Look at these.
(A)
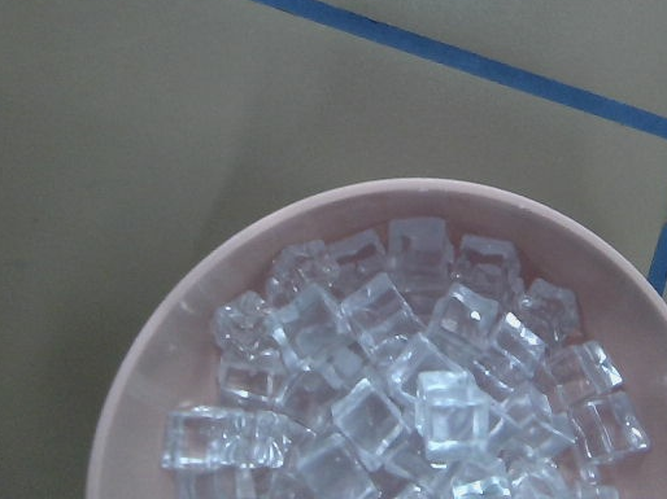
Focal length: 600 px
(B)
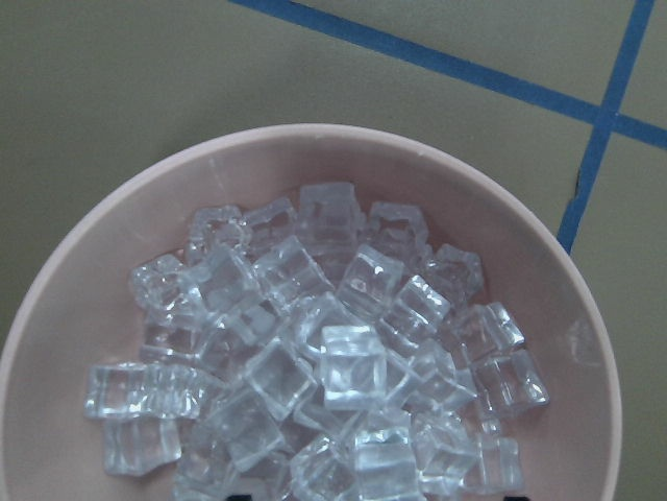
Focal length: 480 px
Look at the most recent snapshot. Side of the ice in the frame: left.
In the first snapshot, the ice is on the right.
